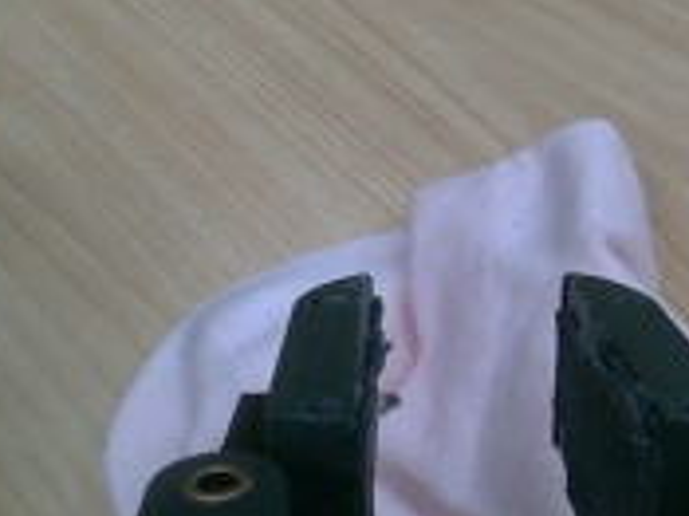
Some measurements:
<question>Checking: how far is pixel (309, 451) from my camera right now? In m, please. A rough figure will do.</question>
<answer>The depth is 0.08 m.</answer>
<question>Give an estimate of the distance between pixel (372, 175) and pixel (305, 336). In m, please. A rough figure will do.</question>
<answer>I'd say 0.11 m.</answer>
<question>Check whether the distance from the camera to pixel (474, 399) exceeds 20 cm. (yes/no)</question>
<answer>No.</answer>
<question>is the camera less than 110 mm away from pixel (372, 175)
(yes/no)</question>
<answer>No.</answer>
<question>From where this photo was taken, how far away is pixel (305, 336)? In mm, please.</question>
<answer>89 mm from the camera.</answer>
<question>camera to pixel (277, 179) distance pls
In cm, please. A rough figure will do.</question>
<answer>Somewhere near 20 cm.</answer>
